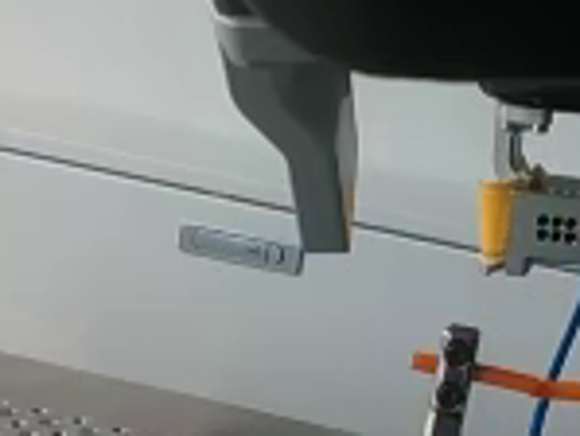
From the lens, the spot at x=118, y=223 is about 113.0 cm away.
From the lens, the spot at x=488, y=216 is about 33.9 cm away.
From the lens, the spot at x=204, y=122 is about 132.6 cm away.
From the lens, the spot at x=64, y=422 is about 57.9 cm away.
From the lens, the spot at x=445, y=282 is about 105.4 cm away.
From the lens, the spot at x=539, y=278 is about 103.1 cm away.
